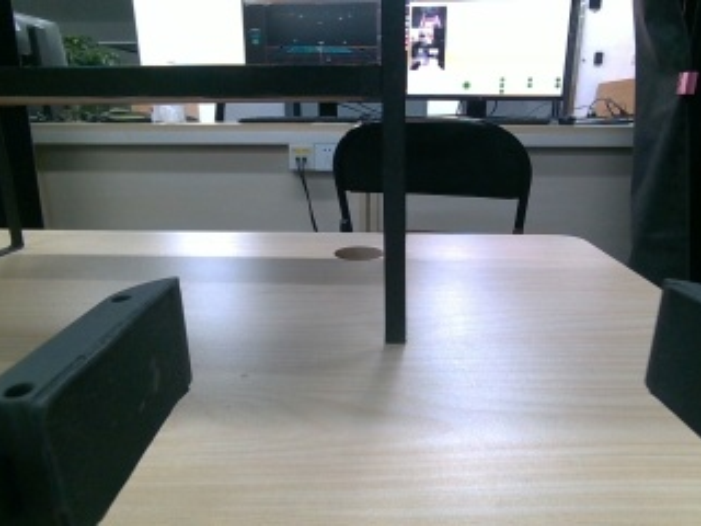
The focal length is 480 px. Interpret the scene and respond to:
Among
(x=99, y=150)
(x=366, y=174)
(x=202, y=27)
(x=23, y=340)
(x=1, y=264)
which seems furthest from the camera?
(x=202, y=27)

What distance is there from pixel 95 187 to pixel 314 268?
1.43 m

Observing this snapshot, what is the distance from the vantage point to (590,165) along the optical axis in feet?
4.59

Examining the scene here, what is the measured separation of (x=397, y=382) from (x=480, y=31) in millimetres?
1751

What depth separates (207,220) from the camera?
1530mm

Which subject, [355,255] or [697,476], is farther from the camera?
[355,255]

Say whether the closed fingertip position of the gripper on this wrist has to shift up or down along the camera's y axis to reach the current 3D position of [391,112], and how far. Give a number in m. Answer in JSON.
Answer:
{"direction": "up", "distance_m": 0.066}

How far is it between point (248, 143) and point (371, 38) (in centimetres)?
63.7

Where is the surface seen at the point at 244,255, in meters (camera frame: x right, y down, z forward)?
(-0.087, -0.006, 0.397)

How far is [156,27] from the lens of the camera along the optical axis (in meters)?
3.62

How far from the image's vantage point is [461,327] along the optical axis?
250 mm

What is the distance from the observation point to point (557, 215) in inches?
57.05

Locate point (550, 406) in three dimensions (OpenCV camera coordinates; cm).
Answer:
(7.7, 5.5, 17.9)

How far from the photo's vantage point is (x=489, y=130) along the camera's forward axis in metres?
0.93

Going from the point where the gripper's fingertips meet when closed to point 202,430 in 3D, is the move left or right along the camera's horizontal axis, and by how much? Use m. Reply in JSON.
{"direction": "left", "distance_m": 0.066}

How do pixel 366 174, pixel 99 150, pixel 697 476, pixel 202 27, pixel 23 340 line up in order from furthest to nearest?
pixel 202 27 > pixel 99 150 > pixel 366 174 > pixel 23 340 > pixel 697 476

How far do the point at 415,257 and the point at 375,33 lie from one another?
1.55 m

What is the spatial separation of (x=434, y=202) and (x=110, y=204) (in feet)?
3.35

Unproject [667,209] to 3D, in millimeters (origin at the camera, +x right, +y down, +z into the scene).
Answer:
(775, -132, 1125)

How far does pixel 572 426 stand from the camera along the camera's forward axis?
0.17 m

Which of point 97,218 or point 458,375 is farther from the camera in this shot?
point 97,218

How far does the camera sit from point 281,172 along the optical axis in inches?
57.72

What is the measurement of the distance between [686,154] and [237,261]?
3.878 ft

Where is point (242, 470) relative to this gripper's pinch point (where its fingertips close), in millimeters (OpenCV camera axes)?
(-48, 59, 39)

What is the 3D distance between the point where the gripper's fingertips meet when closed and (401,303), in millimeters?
105

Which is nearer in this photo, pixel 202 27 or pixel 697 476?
pixel 697 476

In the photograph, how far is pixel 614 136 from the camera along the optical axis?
136.5 centimetres
